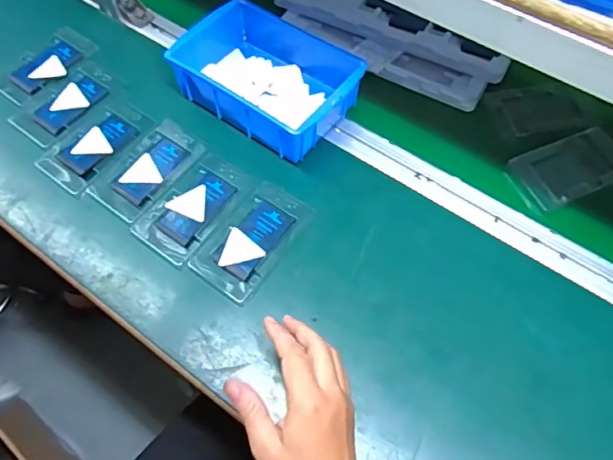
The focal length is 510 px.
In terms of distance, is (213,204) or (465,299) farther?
(213,204)

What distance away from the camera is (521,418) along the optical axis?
1.471ft

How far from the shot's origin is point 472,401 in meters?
0.453

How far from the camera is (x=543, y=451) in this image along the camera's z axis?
1.439 feet

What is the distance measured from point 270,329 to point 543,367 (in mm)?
253

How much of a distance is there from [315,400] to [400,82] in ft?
1.380

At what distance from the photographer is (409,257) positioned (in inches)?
20.33

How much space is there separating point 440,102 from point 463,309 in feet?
0.892

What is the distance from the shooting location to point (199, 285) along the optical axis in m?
0.504

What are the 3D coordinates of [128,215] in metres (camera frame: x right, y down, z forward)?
(-0.192, -0.016, 0.543)

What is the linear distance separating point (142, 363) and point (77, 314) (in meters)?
0.219

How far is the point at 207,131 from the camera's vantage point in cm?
59.6

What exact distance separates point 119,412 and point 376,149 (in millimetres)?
1102

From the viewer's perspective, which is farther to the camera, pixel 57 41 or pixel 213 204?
pixel 57 41

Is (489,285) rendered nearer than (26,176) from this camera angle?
Yes

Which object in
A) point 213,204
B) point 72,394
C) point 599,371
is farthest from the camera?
point 72,394

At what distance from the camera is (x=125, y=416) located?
134.0 cm

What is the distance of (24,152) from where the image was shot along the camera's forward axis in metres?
0.575

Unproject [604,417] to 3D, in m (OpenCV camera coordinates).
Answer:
(0.262, 0.165, 0.452)

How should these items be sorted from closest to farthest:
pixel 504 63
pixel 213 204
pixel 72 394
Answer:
pixel 213 204 → pixel 504 63 → pixel 72 394

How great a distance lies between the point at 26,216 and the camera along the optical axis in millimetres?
545

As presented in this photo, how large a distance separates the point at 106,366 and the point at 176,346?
0.990 m

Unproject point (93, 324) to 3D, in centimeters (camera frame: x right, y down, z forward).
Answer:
(-56.2, 25.0, 133.4)
